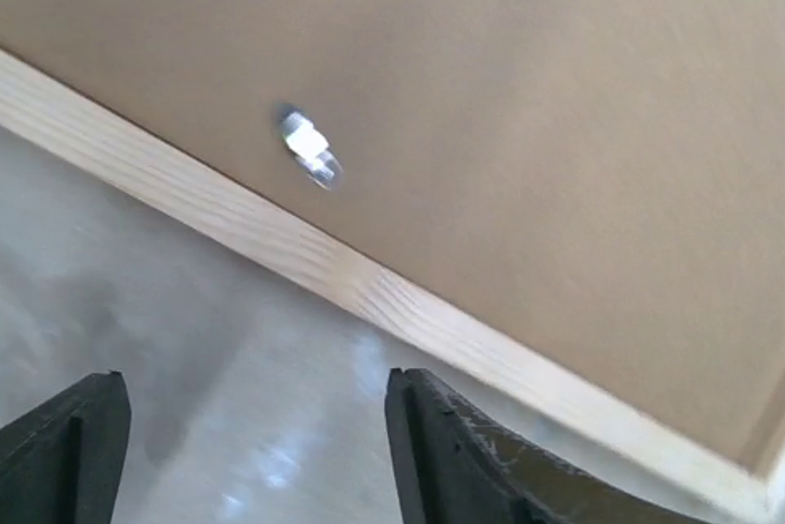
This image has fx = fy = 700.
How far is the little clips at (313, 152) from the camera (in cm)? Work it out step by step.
Actual size: about 2.2 cm
Opposite edges: (281, 115), (336, 179)
Apparent size = sqrt((336 - 281)^2 + (179 - 115)^2) = 84 px
Distance = focal length * actual size / apparent size = 700 * 2.2 / 84 = 18.3 cm
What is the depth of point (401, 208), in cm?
19.5
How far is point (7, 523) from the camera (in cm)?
8.7
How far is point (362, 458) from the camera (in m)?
0.210
